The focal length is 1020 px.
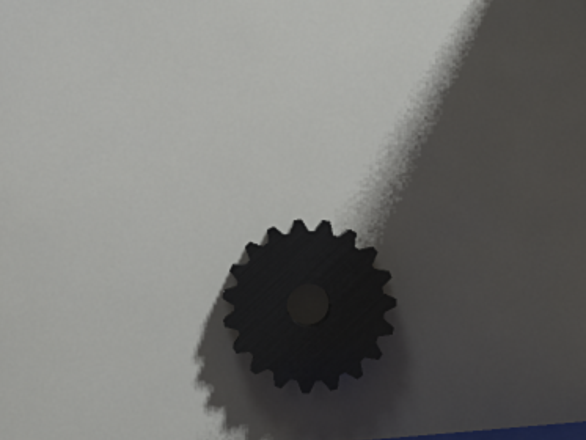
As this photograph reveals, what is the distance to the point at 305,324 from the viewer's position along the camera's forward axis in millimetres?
180

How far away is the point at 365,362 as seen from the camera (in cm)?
18.1

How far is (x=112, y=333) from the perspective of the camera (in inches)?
7.07

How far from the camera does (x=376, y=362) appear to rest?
0.181 m

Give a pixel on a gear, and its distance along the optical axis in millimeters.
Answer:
(322, 338), 173 millimeters

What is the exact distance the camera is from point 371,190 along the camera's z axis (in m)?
0.181

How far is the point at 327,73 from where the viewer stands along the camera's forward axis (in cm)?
18.1

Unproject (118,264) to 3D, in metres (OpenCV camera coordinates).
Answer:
(-0.031, 0.008, 0.180)

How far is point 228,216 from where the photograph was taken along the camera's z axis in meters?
0.180

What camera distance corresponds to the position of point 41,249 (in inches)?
7.07
